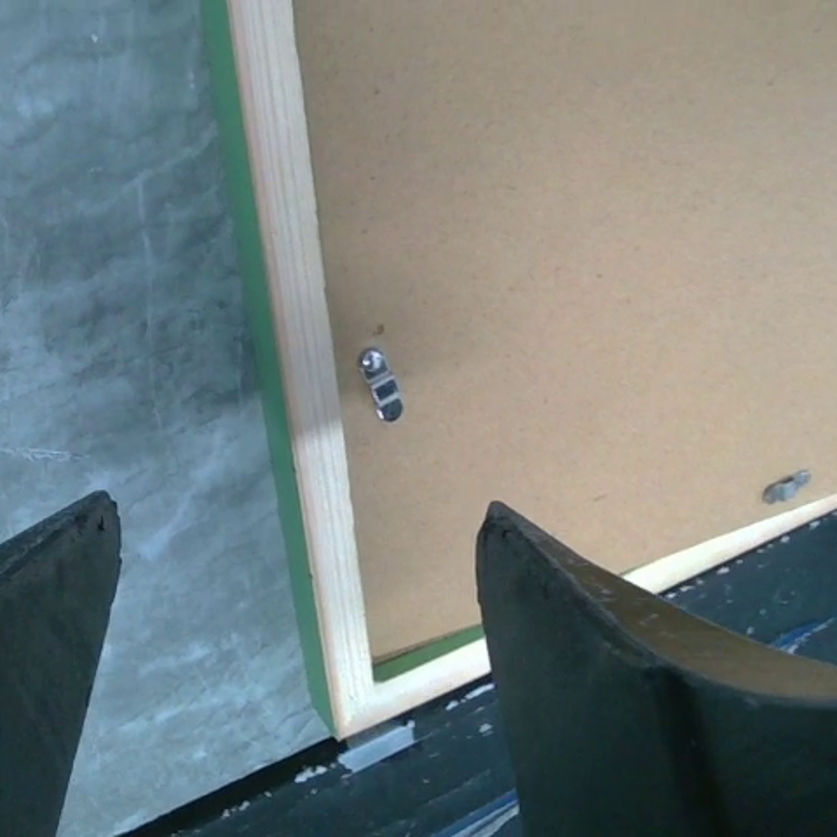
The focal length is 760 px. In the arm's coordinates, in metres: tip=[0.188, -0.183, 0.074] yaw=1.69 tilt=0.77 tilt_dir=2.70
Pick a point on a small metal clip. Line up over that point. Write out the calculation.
Small metal clip: pixel (375, 367)
Where the gripper would land: (197, 431)
Gap right in the picture ~ 0.048 m
Gap up in the picture ~ 0.016 m
Picture right, in the arm's axes = (cos(yaw), sin(yaw)) = (cos(1.69), sin(1.69)) = (-0.119, 0.993)
Picture up, in the arm's axes = (-sin(yaw), cos(yaw)) = (-0.993, -0.119)
Move = gap right * picture right + gap up * picture up = 0.048 * (-0.119, 0.993) + 0.016 * (-0.993, -0.119) = (-0.022, 0.046) m
Target = tip + move = (0.188, -0.183) + (-0.022, 0.046) = (0.166, -0.137) m
Length of the move = sqrt((-0.022)**2 + 0.046**2) = 0.051 m
Lined up before moving (within 0.02 m)? 0.051 >= 0.02, so no
